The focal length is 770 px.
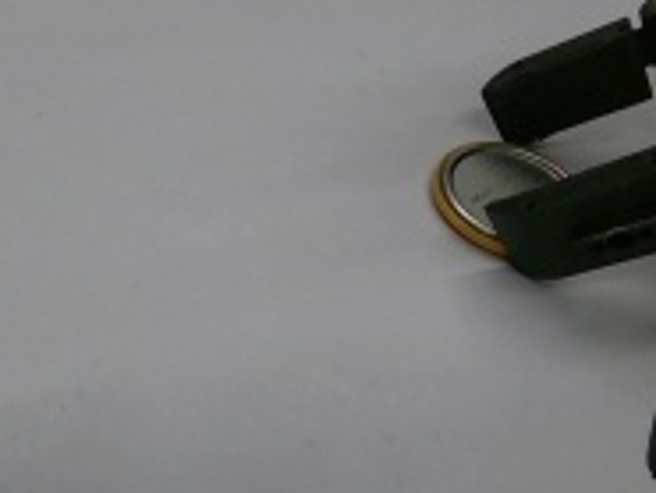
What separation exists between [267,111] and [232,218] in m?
0.05

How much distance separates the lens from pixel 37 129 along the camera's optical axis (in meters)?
0.21

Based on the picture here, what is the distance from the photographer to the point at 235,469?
15.2 cm

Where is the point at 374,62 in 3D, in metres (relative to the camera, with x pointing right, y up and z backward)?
(0.014, 0.059, -0.260)

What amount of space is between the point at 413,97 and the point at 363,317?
0.09 metres

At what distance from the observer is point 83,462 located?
5.71 inches

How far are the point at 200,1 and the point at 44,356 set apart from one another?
0.15 meters

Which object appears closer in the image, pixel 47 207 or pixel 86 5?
pixel 47 207

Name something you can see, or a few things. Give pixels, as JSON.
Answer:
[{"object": "badge", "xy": [476, 189]}]

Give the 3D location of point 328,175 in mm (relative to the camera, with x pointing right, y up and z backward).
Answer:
(-1, 19, -218)

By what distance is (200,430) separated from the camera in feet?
0.51

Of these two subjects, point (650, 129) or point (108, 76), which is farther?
point (650, 129)

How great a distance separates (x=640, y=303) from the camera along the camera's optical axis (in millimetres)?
209

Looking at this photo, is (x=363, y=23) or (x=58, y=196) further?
(x=363, y=23)

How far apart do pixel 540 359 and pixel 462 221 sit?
0.143 feet

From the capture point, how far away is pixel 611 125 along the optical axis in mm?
261

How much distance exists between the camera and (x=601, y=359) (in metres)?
0.19

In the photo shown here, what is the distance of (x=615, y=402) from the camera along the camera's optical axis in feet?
0.61
